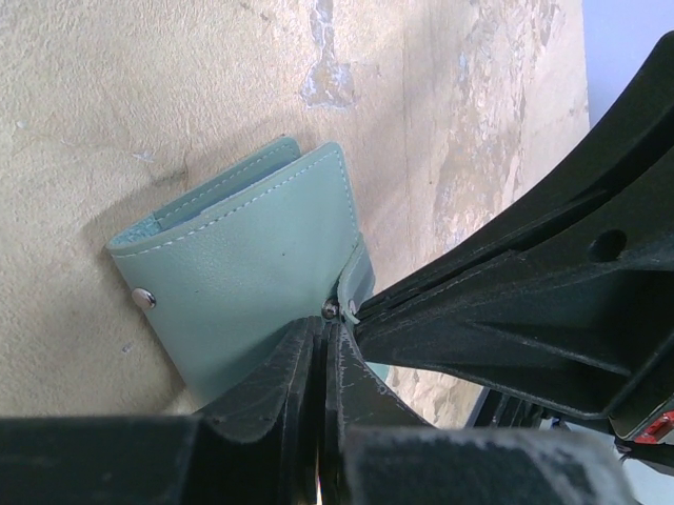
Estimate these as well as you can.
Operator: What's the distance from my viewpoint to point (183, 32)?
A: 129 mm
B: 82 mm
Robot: A
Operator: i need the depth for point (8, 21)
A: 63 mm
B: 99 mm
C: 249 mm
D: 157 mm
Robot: B
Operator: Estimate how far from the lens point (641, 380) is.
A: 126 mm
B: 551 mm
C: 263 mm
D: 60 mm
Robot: A
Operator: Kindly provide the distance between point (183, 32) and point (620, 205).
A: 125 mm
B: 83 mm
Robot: A
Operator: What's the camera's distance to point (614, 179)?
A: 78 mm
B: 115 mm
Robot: B
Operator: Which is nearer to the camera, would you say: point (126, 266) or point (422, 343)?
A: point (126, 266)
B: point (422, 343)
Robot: A
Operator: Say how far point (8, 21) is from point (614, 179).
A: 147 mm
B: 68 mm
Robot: A
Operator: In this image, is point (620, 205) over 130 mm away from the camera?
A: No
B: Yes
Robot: A
